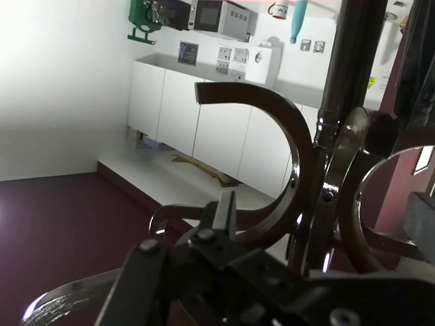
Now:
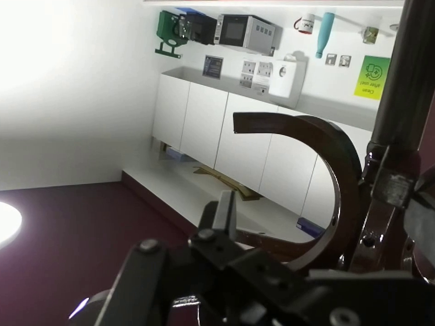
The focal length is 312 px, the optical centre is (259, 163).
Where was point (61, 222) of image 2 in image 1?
[36, 215]
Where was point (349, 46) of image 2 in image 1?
[323, 31]
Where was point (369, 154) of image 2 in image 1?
[319, 119]
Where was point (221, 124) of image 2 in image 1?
[197, 111]
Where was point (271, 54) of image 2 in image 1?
[246, 40]
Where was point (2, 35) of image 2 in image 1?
out of view
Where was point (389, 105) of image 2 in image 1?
[332, 73]
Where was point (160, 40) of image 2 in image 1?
[133, 25]
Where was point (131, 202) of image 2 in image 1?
[108, 193]
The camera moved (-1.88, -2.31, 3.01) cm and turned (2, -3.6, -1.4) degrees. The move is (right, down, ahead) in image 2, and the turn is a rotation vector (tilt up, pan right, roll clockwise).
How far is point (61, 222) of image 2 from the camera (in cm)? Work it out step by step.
In image 1: (36, 215)
Lens distortion: small
With the camera's turn undone = (36, 215) rotated by (-2, 3.6, 1.4) degrees = (62, 219)
Disparity in y = 219 - 222 = -3 px, too small to triangulate
Depth by eye: about 255.2 cm
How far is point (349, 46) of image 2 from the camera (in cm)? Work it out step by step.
In image 1: (323, 31)
Lens distortion: small
With the camera's turn undone = (323, 31) rotated by (-2, 3.6, 1.4) degrees = (346, 44)
Disparity in x = 346 - 349 = -3 px, too small to triangulate
Depth by eye: about 231.9 cm
